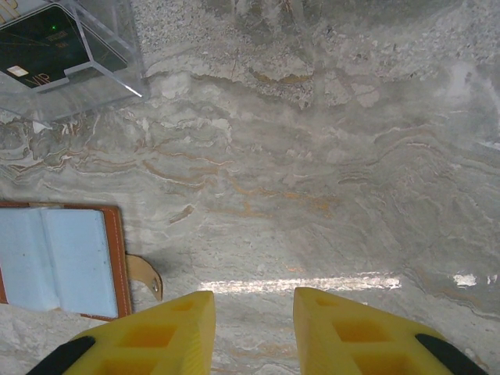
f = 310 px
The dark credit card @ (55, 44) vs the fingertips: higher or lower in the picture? In the picture, the dark credit card @ (55, 44) appears higher than the fingertips.
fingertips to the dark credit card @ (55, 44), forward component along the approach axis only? About 14.1cm.
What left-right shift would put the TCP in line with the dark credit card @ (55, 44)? 12.3cm to the left to line up with the dark credit card @ (55, 44).
